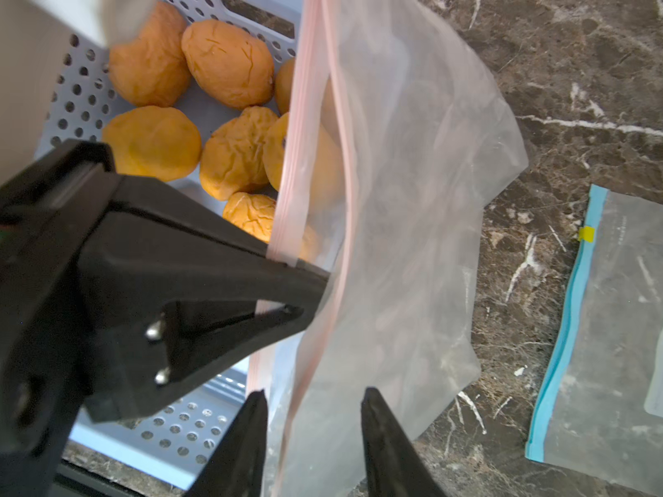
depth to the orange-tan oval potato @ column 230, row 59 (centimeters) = 23
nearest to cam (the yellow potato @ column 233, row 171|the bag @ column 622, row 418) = yellow potato
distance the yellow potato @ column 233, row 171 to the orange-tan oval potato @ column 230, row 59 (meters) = 0.08
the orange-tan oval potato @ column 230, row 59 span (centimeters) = 8
